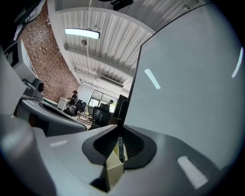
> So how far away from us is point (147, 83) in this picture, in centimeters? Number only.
19.7
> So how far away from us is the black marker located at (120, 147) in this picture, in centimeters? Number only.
9.9
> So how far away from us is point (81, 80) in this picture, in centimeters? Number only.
397.2
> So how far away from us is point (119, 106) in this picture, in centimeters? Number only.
161.3
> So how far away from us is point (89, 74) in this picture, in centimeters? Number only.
304.8
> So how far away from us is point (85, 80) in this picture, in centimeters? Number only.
406.0
